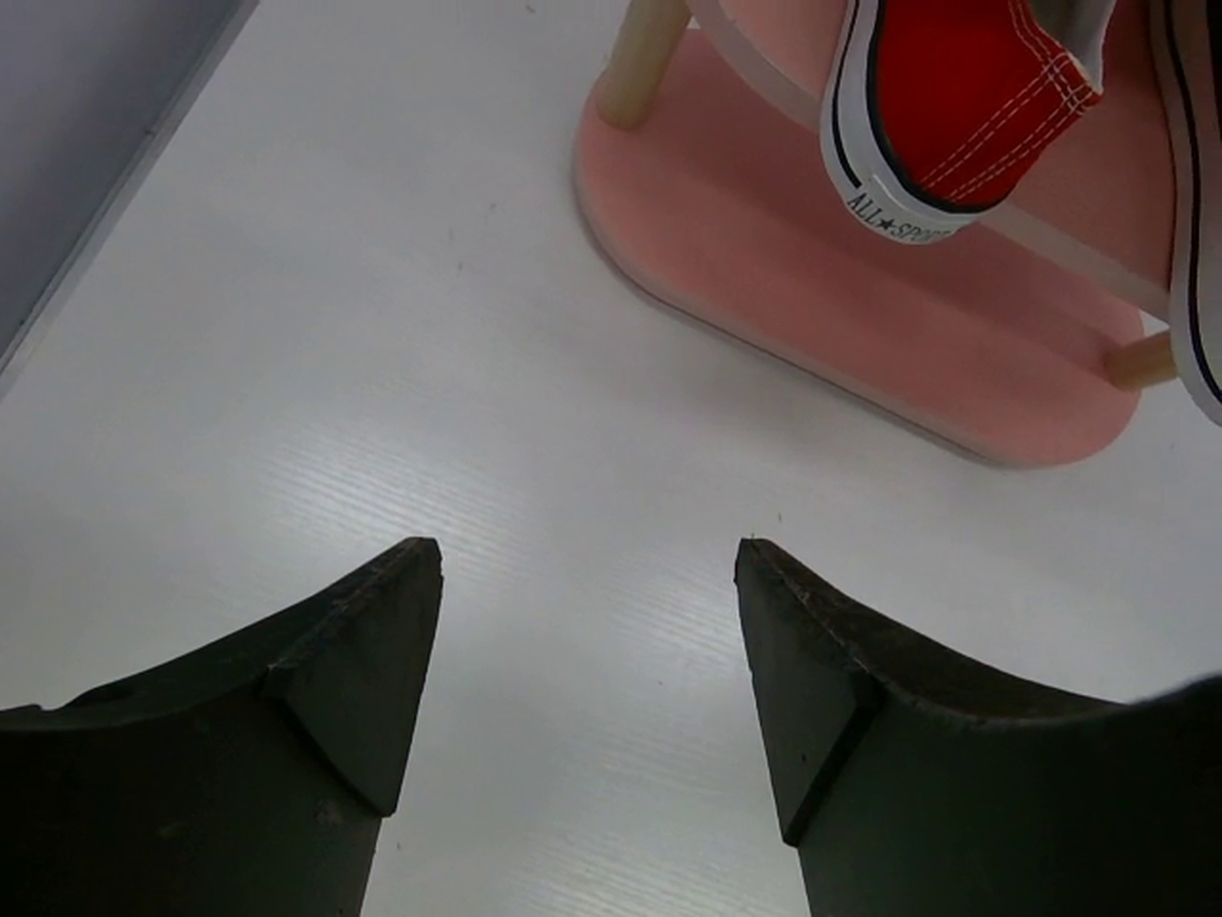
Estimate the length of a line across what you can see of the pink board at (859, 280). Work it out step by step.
Real span ≈ 38.4 cm
Opposite edges: (586, 107), (1112, 440)
Apparent span = √((1112 − 586)² + (440 − 107)²) = 623 px
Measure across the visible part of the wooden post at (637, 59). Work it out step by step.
Real span ≈ 2.8 cm
Opposite edges: (614, 50), (665, 70)
Apparent span = √((665 − 614)² + (70 − 50)²) = 55 px
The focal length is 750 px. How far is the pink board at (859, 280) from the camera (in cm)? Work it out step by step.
Depth = focal length × real span / apparent span = 750 × 38.4 / 623 = 46.2 cm
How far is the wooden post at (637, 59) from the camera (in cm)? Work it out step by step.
Depth = focal length × real span / apparent span = 750 × 2.8 / 55 = 38.2 cm
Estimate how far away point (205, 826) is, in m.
0.066
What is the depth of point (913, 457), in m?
0.464
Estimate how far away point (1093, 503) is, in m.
0.491
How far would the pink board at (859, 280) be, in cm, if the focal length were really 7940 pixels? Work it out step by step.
Depth = focal length × real span / apparent span = 7940 × 38.4 / 623 = 489.4 cm
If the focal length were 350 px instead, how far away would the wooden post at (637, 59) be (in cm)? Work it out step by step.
Depth = focal length × real span / apparent span = 350 × 2.8 / 55 = 17.8 cm
